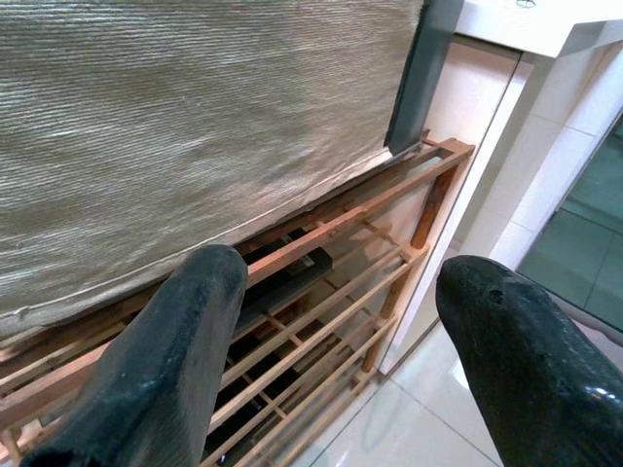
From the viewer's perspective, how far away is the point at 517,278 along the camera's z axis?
0.078 m

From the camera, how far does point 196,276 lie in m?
0.079

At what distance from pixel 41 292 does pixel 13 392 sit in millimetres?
59

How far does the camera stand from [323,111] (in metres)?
0.280

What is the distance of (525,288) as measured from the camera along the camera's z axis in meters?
0.073

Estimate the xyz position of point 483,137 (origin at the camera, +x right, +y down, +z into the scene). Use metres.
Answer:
(0.241, -0.131, 0.542)

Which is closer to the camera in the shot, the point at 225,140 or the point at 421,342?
the point at 225,140

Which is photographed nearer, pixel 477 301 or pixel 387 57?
pixel 477 301

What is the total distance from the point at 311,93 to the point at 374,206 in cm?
17.0

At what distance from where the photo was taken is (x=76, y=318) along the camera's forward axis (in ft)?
0.716

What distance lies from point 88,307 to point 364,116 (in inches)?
9.75

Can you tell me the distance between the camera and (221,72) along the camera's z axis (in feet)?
0.654

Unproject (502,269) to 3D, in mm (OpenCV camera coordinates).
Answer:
(41, 8, 83)

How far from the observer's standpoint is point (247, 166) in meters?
0.249

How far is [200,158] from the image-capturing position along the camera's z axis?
216mm

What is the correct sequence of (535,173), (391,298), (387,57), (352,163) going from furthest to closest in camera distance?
(535,173) > (391,298) > (352,163) > (387,57)

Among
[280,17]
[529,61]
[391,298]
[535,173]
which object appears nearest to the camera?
[280,17]

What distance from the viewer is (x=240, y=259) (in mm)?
98

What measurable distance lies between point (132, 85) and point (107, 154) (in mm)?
34

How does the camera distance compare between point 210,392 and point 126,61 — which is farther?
point 126,61

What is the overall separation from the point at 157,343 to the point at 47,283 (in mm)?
169

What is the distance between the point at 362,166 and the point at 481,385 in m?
0.300

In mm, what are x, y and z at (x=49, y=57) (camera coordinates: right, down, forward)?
(-99, -65, 144)
